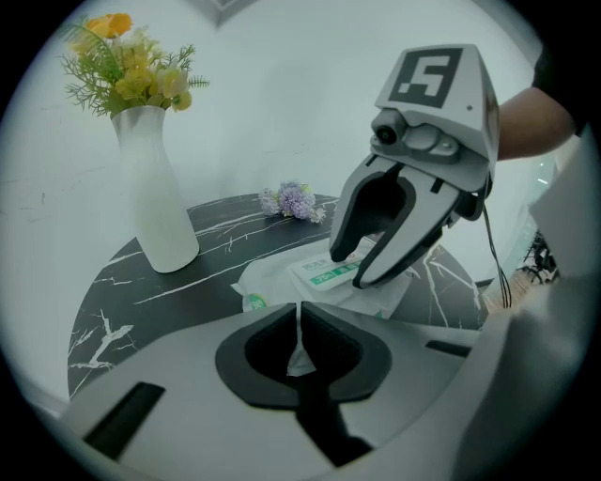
Between the point at <402, 172> and the point at <294, 197>, what's closest to the camera? Answer in a sentence. Answer: In this photo, of the point at <402, 172> and the point at <294, 197>, the one closer to the camera is the point at <402, 172>.
From the point at <286, 280>, how far is the point at <197, 144>? Answer in a sentence. Answer: From the point at <286, 280> to the point at <197, 144> it is 636 millimetres.
The point at <285, 150> farther than the point at <191, 218> by? Answer in a sentence. Answer: Relative to the camera, the point at <285, 150> is deeper than the point at <191, 218> by 166 millimetres.
what is distance of the point at <286, 280> to the camera
Answer in a sentence. Answer: Looking through the camera, the point at <286, 280> is about 132 millimetres away.
